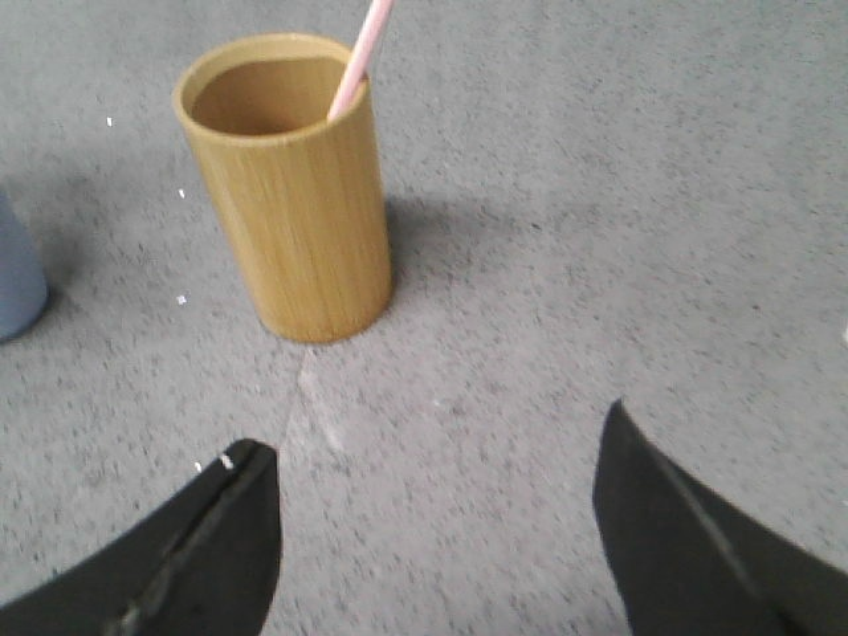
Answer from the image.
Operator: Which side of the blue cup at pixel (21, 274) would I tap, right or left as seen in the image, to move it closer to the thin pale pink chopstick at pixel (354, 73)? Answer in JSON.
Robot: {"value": "left"}
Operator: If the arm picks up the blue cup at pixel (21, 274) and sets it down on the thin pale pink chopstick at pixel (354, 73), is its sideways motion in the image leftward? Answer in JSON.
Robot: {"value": "no"}
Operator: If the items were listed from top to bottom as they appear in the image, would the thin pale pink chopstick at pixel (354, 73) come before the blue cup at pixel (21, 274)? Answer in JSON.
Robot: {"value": "yes"}
